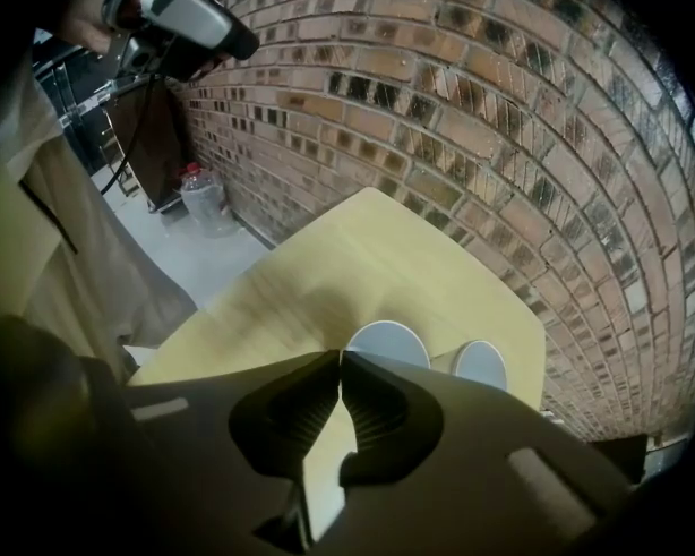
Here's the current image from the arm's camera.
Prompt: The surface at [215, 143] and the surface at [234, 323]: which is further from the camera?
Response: The surface at [215, 143]

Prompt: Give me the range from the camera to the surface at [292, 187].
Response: Around 0.554 m

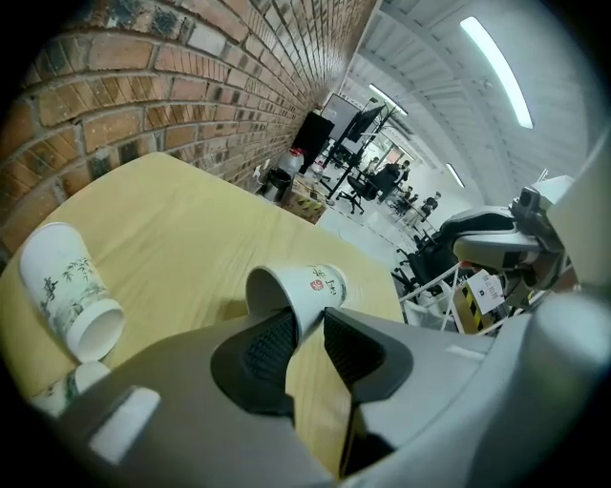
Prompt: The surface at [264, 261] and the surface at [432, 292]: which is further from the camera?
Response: The surface at [432, 292]

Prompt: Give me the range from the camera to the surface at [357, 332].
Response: Around 0.066 m

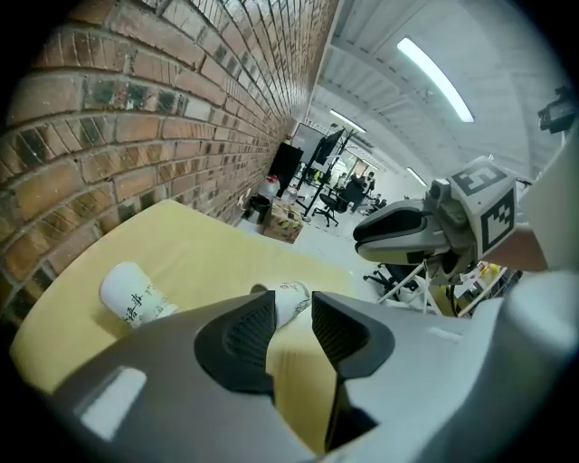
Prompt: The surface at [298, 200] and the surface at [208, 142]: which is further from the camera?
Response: The surface at [298, 200]

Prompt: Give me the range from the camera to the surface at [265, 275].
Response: Around 0.276 m

